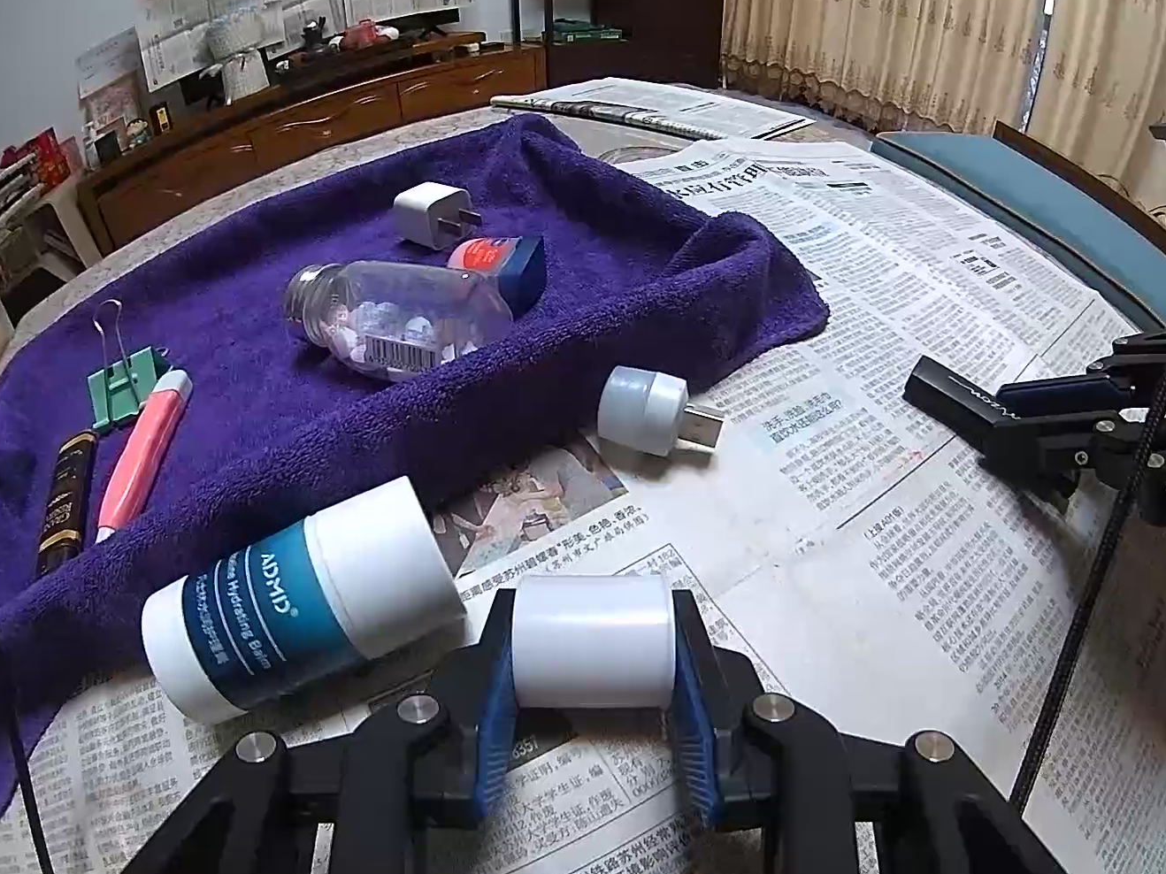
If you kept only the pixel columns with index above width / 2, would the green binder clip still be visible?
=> no
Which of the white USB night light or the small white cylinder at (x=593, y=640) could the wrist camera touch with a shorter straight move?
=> the small white cylinder
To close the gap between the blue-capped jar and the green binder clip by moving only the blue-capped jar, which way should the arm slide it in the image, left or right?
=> left
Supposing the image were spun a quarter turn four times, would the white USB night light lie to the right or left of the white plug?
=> right
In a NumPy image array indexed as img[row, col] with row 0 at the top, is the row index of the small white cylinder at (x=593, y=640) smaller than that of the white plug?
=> no
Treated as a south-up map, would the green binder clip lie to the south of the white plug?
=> no
